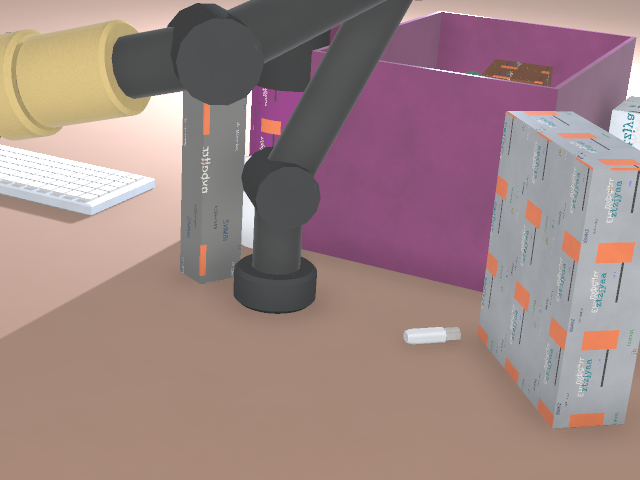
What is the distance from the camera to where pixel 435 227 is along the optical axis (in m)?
1.112

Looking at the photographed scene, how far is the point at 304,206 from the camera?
999 mm

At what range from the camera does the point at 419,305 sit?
1068 mm

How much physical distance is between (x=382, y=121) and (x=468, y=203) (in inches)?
4.79

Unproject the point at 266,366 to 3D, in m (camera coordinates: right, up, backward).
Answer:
(-0.046, -0.109, -0.926)

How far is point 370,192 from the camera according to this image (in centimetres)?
113.3

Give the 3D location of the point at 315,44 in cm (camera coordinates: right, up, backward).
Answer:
(-0.5, 22.0, -121.4)

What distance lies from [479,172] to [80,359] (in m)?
0.429

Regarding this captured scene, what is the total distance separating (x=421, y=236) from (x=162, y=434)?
41.1 cm

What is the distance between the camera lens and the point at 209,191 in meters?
1.051

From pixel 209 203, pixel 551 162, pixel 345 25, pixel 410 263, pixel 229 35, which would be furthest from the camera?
pixel 410 263

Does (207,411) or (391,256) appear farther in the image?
(391,256)

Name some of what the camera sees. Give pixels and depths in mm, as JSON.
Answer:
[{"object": "plug", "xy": [431, 335], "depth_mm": 982}]

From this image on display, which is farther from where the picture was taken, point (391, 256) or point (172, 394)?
point (391, 256)

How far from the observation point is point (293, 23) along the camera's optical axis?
81.3 cm

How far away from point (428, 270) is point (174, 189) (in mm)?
388

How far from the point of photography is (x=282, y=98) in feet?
4.024

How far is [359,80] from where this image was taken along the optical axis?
981 millimetres
